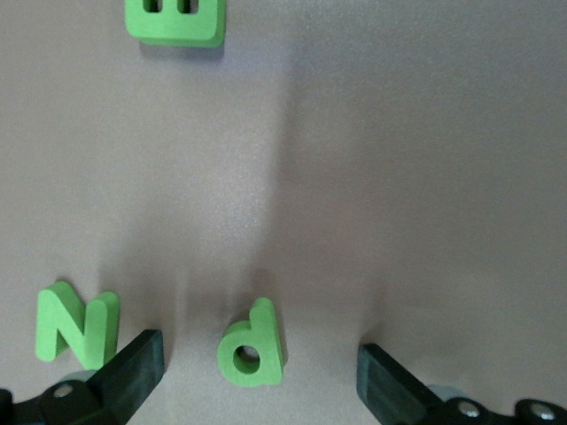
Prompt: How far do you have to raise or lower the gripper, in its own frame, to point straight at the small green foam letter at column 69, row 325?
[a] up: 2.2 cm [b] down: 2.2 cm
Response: [a] up: 2.2 cm

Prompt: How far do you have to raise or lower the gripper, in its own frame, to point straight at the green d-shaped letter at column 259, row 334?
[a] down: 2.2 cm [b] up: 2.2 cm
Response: [b] up: 2.2 cm

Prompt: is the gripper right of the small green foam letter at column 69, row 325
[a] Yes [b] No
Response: [a] Yes

